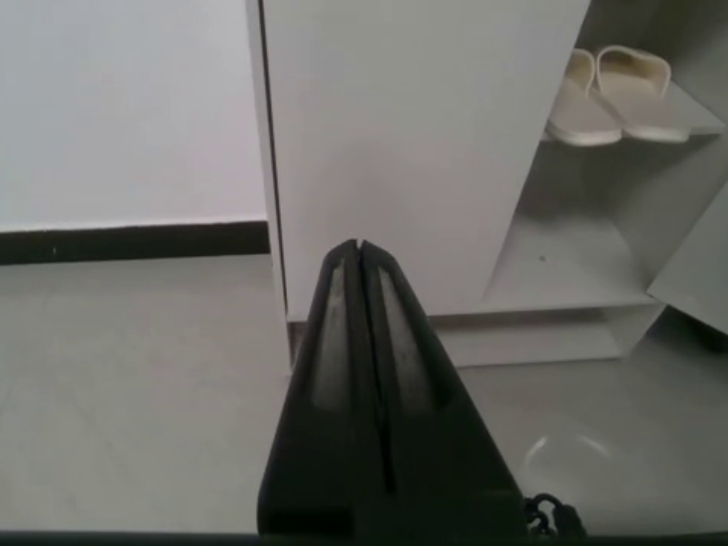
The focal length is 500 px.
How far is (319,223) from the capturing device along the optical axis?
1.473ft

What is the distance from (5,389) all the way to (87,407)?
0.385 ft

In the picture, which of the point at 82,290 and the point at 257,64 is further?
the point at 82,290

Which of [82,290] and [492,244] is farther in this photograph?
[82,290]

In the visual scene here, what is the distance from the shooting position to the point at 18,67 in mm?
537

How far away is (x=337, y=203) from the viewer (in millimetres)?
437

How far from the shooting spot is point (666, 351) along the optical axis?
0.718m

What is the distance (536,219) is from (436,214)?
0.264 meters

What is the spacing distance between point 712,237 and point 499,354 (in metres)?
0.272

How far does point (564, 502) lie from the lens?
57.0 centimetres

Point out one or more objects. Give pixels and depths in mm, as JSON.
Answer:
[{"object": "floor", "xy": [62, 396], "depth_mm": 593}]

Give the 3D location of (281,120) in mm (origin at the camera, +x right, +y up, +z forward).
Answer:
(-64, 116, 372)

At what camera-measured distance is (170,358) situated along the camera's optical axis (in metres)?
0.638

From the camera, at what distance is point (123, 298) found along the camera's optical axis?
2.260 feet

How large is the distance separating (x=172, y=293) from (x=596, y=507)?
0.601 metres

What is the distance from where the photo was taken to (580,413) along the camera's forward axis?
64.9 centimetres

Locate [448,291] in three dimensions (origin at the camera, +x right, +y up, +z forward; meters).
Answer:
(0.089, -0.020, 0.546)

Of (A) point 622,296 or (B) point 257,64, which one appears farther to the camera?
(A) point 622,296
